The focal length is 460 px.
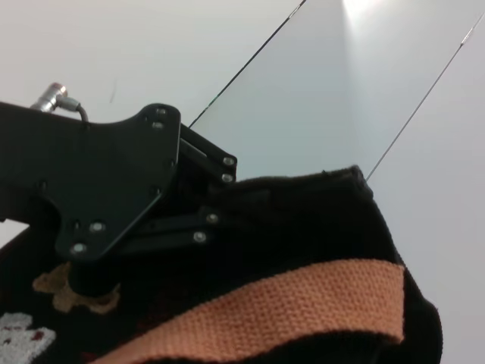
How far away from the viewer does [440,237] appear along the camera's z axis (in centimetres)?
62.9

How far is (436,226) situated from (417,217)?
29mm

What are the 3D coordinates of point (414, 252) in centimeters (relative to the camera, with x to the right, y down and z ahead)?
(22.6, 9.5, 62.6)

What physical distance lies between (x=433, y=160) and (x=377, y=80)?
0.205 meters

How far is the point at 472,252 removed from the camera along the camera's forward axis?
602 millimetres

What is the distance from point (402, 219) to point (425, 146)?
0.138 meters

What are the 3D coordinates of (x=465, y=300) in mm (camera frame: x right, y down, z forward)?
(268, 145, 571)

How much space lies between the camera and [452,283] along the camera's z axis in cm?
58.7

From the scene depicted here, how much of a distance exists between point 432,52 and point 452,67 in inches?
2.16

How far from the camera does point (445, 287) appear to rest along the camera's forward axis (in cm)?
58.9

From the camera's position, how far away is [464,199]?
0.649 meters

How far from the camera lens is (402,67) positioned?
834mm

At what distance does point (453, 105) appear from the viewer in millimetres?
751

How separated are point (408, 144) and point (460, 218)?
15.2cm

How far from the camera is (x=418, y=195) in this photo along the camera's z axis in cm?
67.6

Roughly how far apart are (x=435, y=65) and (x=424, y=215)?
310 millimetres

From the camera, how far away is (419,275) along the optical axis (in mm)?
606

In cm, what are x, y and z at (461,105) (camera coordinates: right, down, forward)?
(34.5, -12.6, 74.6)
